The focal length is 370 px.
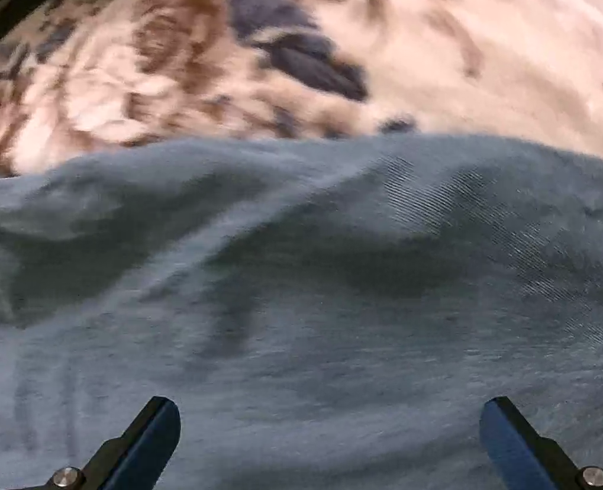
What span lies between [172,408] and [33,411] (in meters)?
0.144

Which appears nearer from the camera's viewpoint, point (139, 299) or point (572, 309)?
point (572, 309)

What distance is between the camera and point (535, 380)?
0.108m

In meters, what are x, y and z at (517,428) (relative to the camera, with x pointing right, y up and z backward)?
(0.056, -0.046, -0.073)

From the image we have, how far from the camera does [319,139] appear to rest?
14.1 centimetres

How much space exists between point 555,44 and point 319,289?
161 millimetres

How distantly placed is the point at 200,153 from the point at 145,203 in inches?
1.25

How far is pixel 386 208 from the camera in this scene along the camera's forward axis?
0.405 feet

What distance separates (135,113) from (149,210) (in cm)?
6.3

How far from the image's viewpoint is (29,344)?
0.527 feet

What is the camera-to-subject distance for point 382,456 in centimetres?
11.7

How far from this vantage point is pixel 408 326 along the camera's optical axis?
0.400ft

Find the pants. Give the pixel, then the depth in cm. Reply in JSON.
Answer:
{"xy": [327, 340], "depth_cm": 12.7}

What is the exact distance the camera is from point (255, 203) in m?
0.133

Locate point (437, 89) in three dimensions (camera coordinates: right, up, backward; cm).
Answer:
(5.5, 6.6, -13.4)

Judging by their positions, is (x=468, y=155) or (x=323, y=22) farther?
(x=323, y=22)

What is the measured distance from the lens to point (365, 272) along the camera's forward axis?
12.6 centimetres

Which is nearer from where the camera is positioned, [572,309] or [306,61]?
[572,309]
